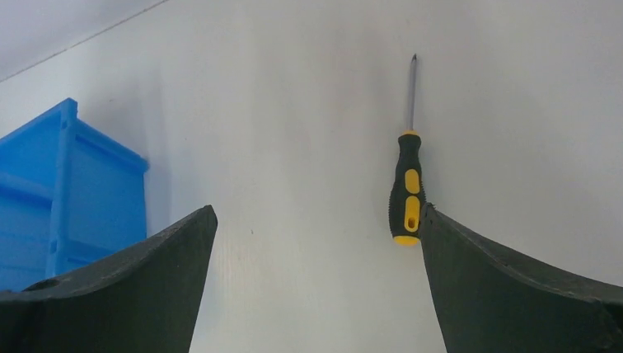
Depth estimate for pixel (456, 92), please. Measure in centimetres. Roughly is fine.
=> ~32 centimetres
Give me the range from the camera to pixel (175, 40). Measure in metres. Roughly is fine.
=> ~0.51 metres
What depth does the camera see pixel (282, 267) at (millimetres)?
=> ~319 millimetres
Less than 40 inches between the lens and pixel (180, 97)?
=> Yes
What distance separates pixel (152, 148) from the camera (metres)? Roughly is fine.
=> ~0.44 metres
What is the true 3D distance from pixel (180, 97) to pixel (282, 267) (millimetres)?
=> ~269 millimetres
